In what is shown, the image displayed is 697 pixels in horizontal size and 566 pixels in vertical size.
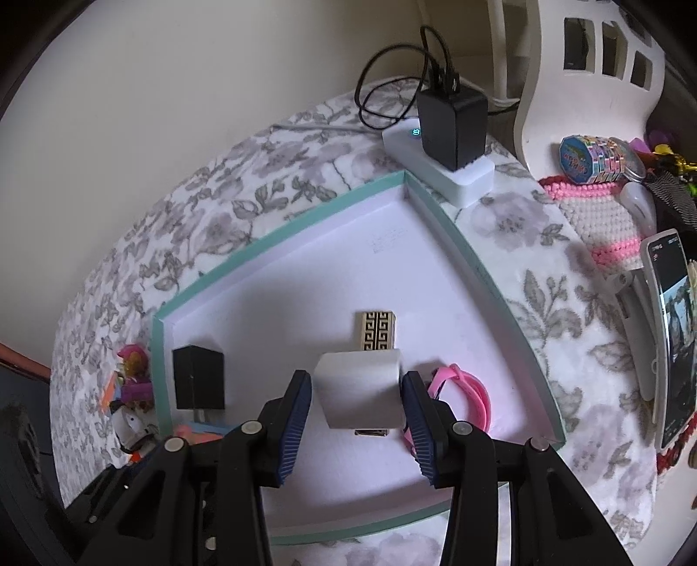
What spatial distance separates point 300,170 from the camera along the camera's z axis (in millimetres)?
278

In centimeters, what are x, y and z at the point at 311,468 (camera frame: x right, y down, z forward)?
(-2.9, 11.4, 16.3)

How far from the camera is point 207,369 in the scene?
0.624ft

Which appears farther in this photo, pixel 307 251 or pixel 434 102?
pixel 307 251

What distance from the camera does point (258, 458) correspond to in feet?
0.220

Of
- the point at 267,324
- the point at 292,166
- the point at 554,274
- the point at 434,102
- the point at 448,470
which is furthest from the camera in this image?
the point at 292,166

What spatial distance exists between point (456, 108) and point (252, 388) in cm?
25.3

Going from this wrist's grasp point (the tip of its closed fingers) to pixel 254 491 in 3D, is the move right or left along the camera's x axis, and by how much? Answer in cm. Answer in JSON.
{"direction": "left", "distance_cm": 2.5}

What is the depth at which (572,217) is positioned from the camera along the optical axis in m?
0.179

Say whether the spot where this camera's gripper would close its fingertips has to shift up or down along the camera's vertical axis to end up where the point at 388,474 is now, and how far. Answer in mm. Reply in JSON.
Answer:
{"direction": "down", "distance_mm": 72}

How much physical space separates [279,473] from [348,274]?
163 mm

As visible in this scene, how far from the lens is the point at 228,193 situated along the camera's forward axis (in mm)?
308

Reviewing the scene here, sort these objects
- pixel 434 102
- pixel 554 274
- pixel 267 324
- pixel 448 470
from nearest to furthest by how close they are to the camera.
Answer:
pixel 448 470 → pixel 434 102 → pixel 554 274 → pixel 267 324

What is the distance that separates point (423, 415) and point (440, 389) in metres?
0.071

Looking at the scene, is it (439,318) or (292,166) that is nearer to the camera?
(439,318)

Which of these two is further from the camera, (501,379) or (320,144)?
(320,144)

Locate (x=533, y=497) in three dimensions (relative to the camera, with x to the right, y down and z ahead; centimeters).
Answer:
(4.6, 4.9, 4.3)

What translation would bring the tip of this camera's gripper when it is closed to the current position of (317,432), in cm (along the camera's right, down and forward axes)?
(-2.6, 5.1, 4.3)

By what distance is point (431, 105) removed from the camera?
14.3cm

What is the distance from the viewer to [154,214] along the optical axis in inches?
15.02

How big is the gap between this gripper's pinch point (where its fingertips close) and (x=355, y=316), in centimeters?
7.2

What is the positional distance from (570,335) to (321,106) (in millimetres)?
441

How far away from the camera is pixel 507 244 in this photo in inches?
7.18

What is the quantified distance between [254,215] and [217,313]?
0.377 feet

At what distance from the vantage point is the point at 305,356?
0.639 ft

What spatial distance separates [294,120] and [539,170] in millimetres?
350

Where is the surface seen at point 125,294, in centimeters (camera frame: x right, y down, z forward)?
(-37.2, -2.1, 32.1)
